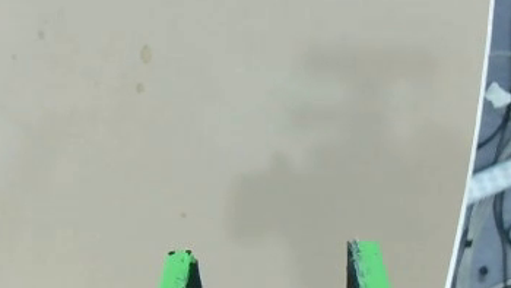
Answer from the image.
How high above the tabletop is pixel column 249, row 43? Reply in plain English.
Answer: Relative to the tabletop, the height of pixel column 249, row 43 is 0.0 centimetres.
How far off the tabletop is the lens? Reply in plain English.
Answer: The camera is 34.3 centimetres above the tabletop.
